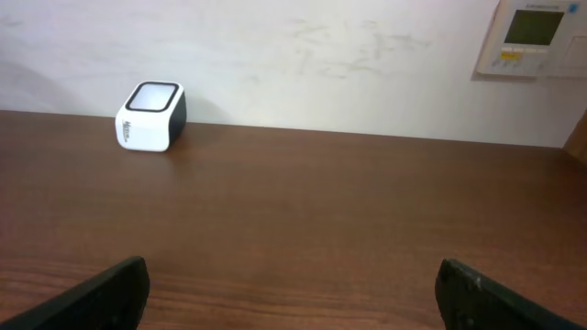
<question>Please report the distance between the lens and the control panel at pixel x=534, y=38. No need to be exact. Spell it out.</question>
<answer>twenty-one inches</answer>
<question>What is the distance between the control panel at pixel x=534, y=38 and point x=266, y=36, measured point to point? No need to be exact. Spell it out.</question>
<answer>nineteen inches</answer>
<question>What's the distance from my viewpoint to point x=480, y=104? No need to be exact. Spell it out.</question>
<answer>twenty-four inches</answer>
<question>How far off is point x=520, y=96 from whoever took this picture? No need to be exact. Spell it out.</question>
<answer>twenty-four inches</answer>
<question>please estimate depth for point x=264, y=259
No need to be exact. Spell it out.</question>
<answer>twelve inches</answer>
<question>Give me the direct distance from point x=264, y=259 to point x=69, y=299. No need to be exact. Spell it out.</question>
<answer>ten inches</answer>
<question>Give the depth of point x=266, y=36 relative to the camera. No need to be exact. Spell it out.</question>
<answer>twenty-two inches</answer>
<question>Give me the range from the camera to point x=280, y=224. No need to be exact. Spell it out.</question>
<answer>fifteen inches</answer>
